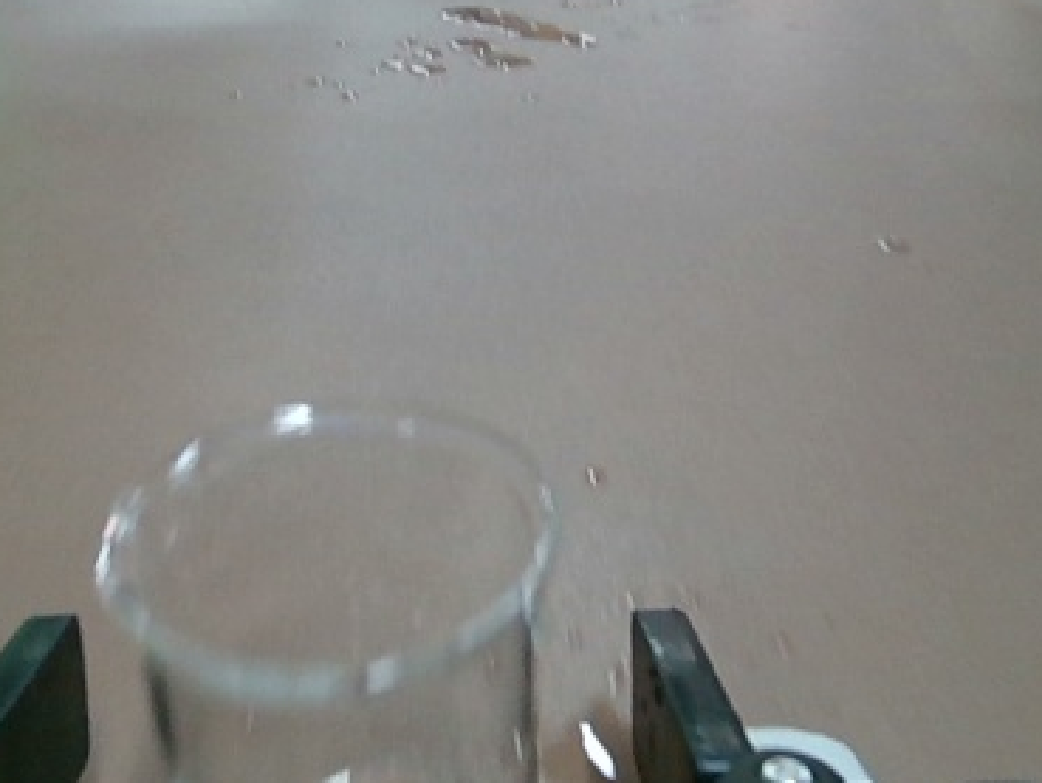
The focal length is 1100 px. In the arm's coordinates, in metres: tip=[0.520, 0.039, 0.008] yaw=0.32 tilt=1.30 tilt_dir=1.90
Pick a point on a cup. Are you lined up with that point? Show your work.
Cup: at (328, 645)
Spot straight below the gripper: (364, 695)
Offset right in the image ≈ -0.007 m
Offset up in the image ≈ 0.019 m
Image right, in the arm's axes = (cos(yaw), sin(yaw)) = (cos(0.32), sin(0.32)) = (0.949, 0.315)
Image up, in the arm's axes = (-sin(yaw), cos(yaw)) = (-0.315, 0.949)
Move = offset right × image right + offset up × image up = -0.007 × (0.949, 0.315) + 0.019 × (-0.315, 0.949) = (-0.013, 0.016) m
Goal = tip + move = (0.520, 0.039) + (-0.013, 0.016) = (0.507, 0.055) m
Length of the move = √((-0.013)² + 0.016²) = 0.021 m
Lined up (within 0.02 m)? 0.021 ≥ 0.02, so no
